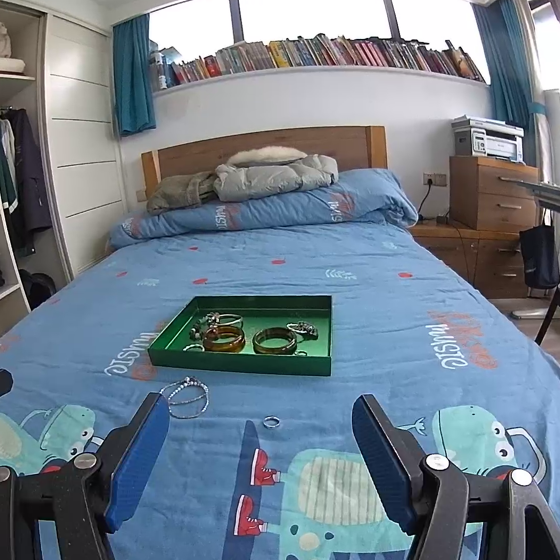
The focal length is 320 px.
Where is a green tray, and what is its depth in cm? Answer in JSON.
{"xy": [260, 312], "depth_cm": 67.0}
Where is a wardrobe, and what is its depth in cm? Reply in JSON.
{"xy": [63, 92], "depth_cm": 124.4}
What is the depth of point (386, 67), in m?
1.435
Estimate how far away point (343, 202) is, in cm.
140.6
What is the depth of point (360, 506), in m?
0.265
